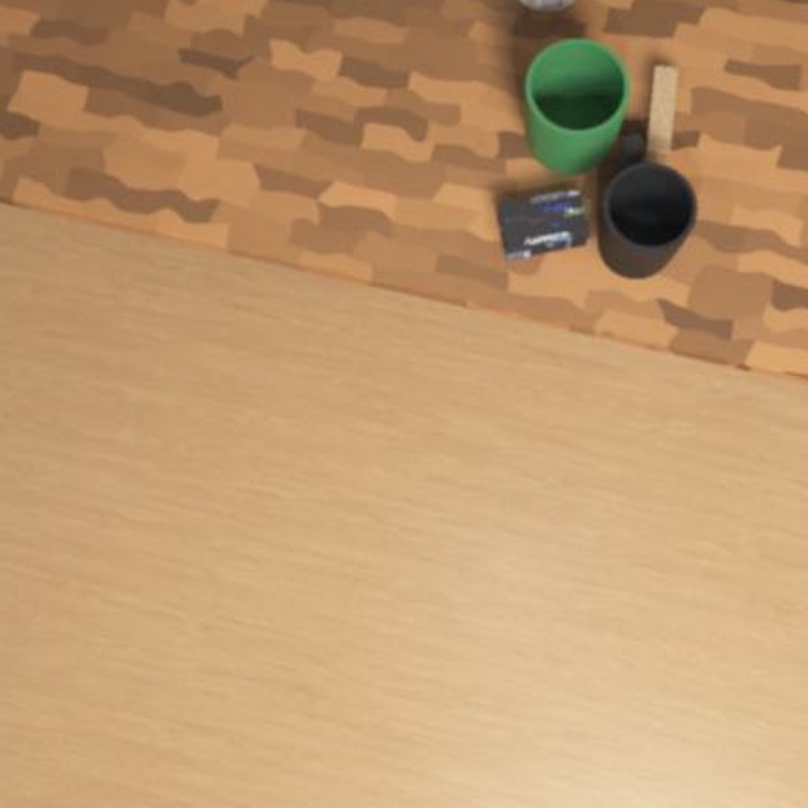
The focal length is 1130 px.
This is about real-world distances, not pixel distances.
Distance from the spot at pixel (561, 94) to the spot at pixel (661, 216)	16.3 centimeters
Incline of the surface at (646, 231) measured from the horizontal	0°
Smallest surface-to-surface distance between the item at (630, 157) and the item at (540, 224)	4.6 centimeters
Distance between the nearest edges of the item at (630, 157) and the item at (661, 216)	2.5 centimeters
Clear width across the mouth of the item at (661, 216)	7.4 centimeters
